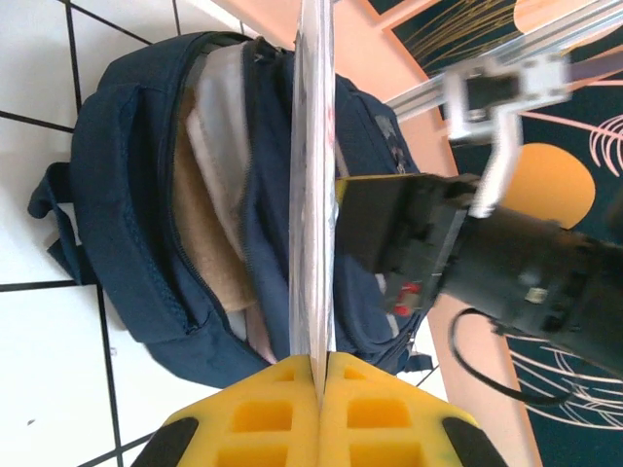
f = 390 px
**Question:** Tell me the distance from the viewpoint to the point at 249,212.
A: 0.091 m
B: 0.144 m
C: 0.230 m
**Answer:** C

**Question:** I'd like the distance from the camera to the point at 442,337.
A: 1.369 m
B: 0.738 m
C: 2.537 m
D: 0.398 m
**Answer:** B

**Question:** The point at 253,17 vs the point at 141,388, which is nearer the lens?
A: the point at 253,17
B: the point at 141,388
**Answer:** B

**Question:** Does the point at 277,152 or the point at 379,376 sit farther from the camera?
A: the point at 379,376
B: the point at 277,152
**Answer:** B

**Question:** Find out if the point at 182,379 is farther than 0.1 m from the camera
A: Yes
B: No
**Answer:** A

